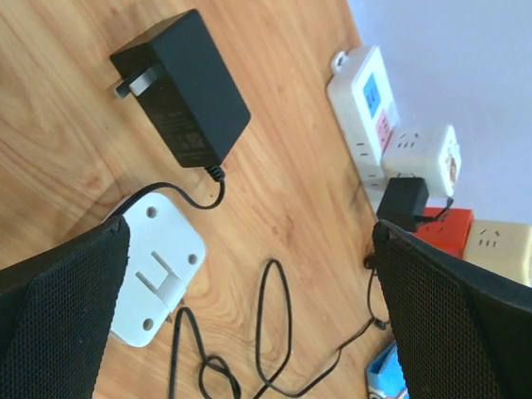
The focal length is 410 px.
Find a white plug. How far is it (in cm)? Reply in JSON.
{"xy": [159, 267], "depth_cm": 20.5}
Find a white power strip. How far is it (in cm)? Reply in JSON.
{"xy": [367, 116], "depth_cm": 38.2}
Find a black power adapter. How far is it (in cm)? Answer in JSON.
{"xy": [183, 88], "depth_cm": 20.1}
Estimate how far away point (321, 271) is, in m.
0.37
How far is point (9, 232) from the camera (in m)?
0.17
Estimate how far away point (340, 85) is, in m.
0.37
